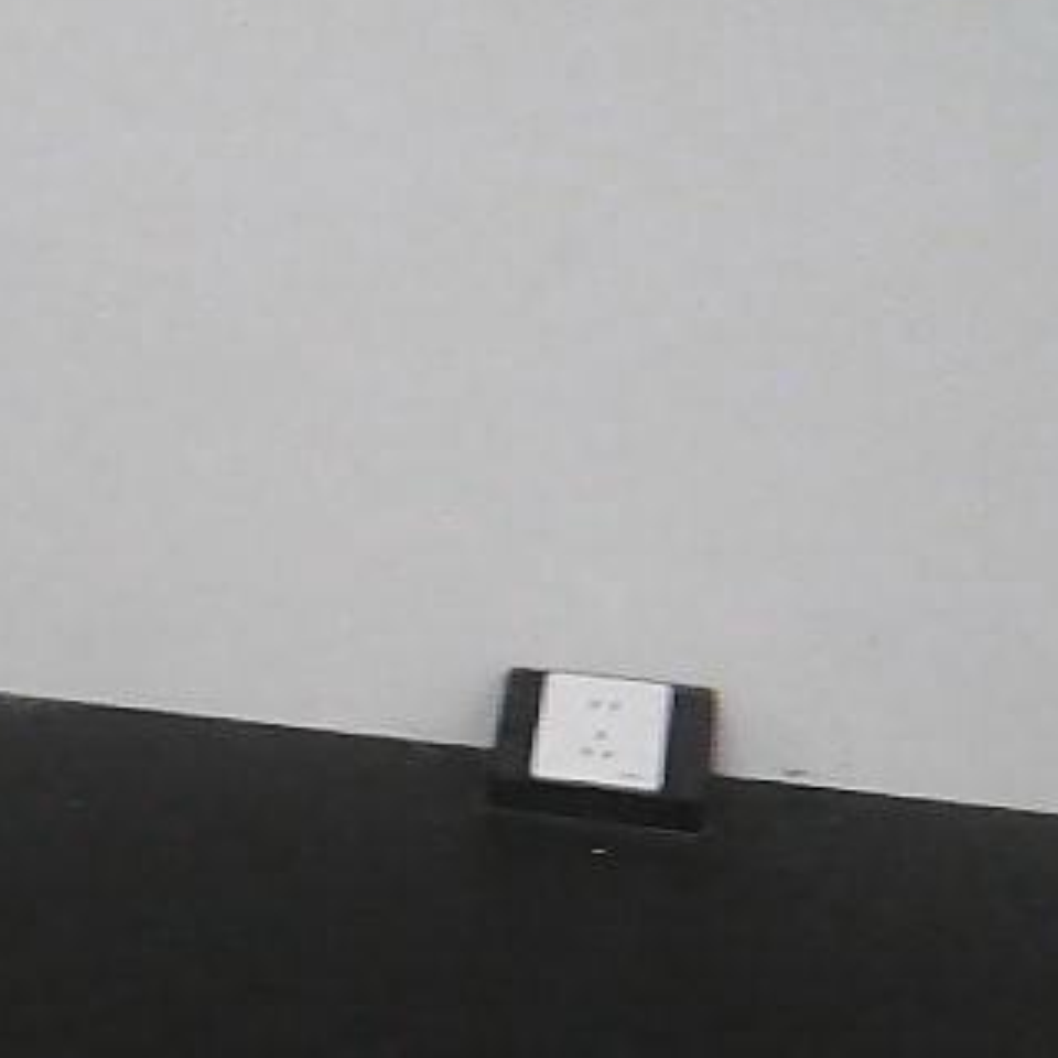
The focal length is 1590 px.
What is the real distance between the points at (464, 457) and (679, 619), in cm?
18.3
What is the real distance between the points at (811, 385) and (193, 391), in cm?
40.7
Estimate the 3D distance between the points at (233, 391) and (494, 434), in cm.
17.8
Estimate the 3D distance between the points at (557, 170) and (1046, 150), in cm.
28.6
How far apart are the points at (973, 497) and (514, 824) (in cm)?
36.4
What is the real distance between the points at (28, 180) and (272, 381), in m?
0.201
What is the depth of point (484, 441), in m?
1.062
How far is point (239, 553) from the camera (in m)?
1.122
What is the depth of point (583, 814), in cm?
110.3
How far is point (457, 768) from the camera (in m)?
1.077
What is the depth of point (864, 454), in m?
1.023
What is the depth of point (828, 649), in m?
1.077
